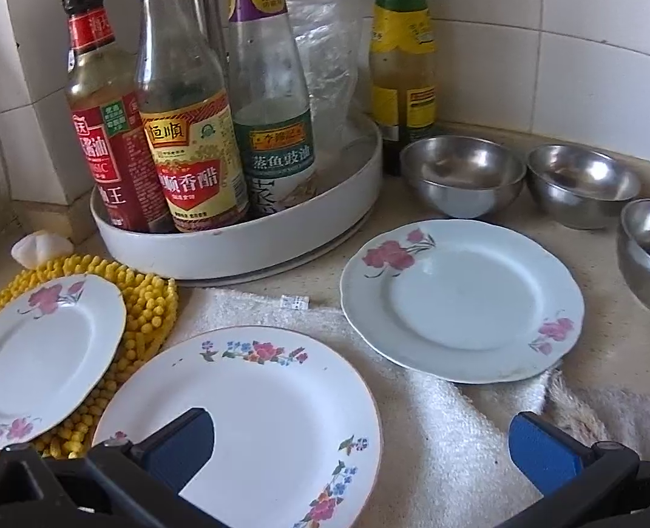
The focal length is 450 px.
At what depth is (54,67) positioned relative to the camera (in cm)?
39.2

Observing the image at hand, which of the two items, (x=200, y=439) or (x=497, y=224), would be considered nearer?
(x=200, y=439)

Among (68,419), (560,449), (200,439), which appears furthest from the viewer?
(68,419)

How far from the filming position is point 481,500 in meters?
0.194

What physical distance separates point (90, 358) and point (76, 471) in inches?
9.64

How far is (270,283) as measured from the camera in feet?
1.216

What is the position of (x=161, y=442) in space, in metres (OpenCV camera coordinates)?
(-0.041, 0.042, 0.099)

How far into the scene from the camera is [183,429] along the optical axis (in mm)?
109

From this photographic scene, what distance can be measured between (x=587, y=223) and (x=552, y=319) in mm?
135

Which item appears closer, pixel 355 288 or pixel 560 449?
pixel 560 449

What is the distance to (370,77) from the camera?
44.7 centimetres

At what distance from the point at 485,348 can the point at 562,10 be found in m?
0.372

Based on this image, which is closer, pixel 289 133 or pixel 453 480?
pixel 453 480

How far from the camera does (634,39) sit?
0.353 metres

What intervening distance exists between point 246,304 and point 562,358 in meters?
0.237

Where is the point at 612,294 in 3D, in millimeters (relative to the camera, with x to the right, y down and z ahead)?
(235, 21, 316)

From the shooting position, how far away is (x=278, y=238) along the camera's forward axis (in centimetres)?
34.9

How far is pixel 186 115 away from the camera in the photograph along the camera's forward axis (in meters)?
0.286

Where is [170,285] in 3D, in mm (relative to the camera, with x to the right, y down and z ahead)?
(-123, 15, 346)

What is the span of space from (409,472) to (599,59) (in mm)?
451

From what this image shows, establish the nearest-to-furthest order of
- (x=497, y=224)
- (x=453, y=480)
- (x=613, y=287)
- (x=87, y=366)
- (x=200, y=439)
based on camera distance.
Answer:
1. (x=200, y=439)
2. (x=453, y=480)
3. (x=87, y=366)
4. (x=613, y=287)
5. (x=497, y=224)

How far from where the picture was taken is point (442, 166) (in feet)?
1.413

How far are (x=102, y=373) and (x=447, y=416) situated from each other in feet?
0.725
